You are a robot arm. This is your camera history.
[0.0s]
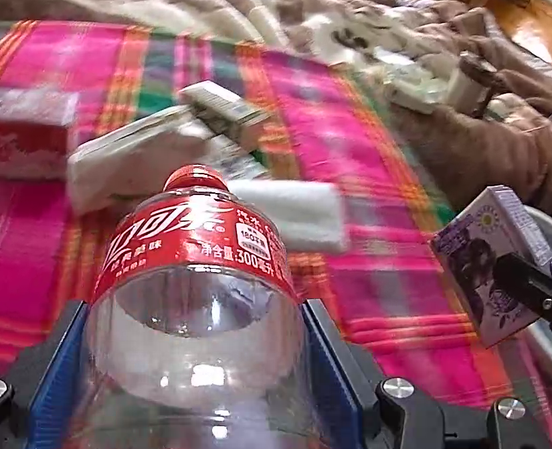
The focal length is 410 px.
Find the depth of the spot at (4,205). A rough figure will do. 22 centimetres
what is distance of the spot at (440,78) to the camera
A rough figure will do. 89 centimetres
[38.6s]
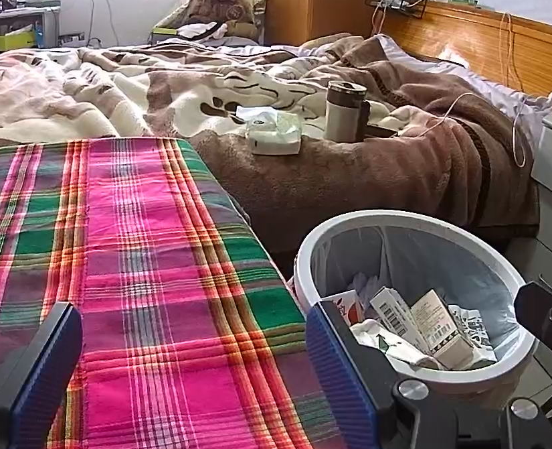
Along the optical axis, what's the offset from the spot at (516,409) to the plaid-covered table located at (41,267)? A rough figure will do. 23 centimetres
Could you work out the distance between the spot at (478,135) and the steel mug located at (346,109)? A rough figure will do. 37 centimetres
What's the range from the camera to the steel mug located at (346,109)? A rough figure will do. 83 centimetres
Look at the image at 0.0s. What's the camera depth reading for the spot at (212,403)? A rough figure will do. 8 centimetres
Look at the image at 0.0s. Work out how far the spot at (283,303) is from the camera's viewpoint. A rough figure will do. 11 centimetres
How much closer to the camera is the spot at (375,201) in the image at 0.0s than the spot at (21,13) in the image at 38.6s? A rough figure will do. 145 centimetres
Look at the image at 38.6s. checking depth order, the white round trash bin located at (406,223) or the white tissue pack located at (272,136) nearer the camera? The white round trash bin
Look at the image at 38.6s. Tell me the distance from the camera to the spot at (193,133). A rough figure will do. 78 centimetres
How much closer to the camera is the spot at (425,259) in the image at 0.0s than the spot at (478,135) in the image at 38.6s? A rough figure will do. 61 centimetres
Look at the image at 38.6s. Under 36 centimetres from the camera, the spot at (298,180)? No
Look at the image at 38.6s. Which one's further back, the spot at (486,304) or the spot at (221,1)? The spot at (221,1)
